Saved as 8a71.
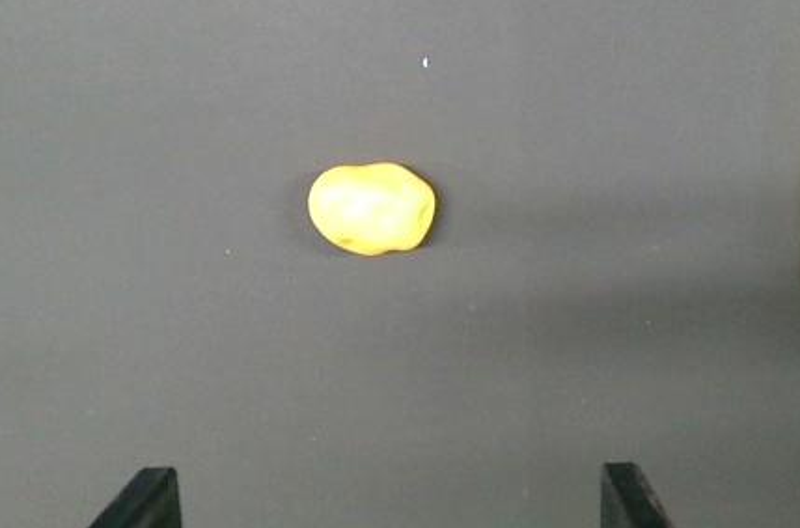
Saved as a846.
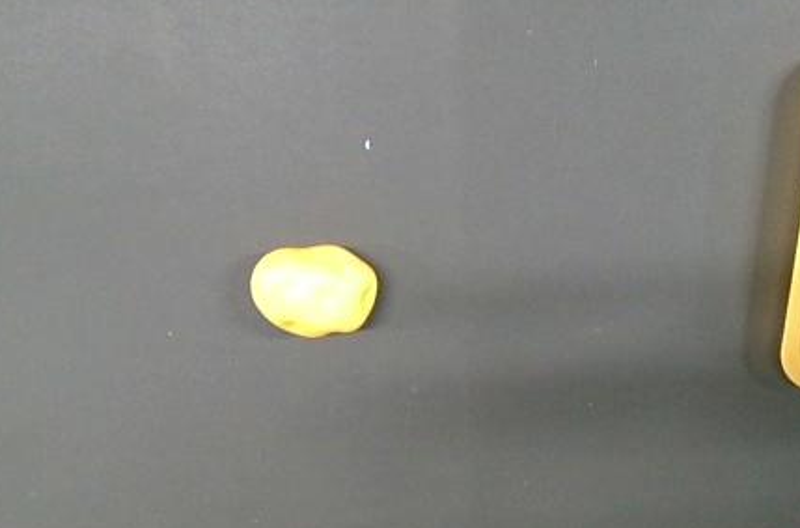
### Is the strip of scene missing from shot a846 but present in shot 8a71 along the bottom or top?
bottom

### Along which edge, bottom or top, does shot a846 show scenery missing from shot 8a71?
top

